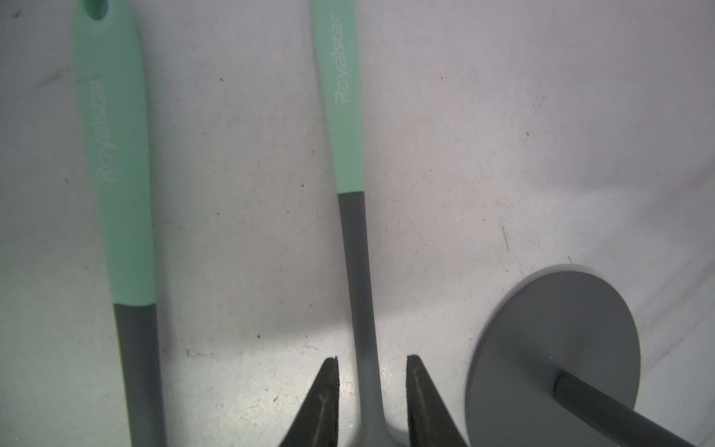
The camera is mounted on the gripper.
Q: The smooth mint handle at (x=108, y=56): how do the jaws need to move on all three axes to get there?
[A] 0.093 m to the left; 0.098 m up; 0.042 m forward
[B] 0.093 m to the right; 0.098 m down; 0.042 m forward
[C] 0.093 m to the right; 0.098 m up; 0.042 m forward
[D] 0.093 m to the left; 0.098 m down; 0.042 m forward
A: A
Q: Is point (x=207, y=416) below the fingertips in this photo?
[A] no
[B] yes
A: B
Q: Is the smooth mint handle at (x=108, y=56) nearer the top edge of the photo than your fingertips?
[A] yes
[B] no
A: A
